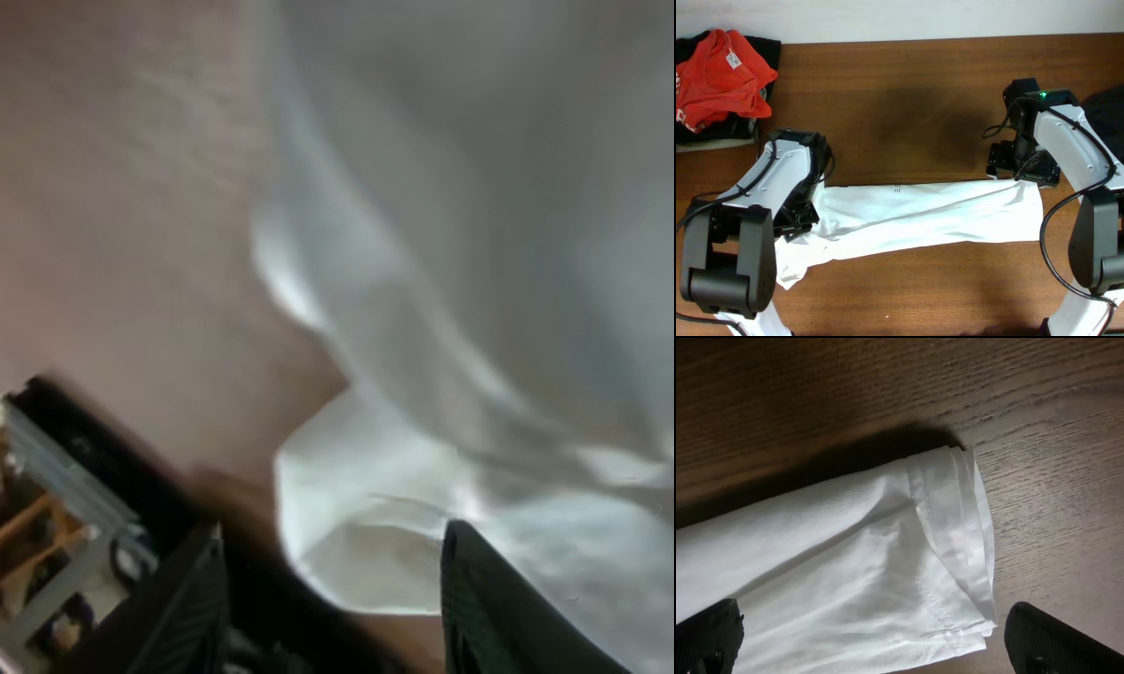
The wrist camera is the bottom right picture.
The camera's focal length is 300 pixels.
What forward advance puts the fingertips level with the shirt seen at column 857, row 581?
0.046 m.

